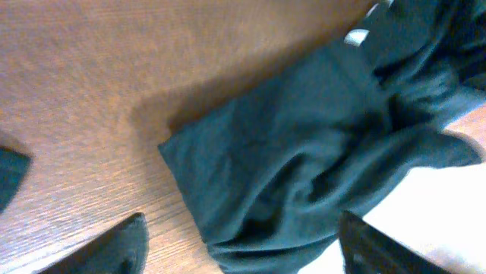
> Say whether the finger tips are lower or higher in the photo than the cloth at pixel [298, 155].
lower
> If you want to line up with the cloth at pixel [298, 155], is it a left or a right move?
right
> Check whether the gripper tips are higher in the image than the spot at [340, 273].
yes
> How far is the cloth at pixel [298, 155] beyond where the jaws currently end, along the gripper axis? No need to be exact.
8 cm
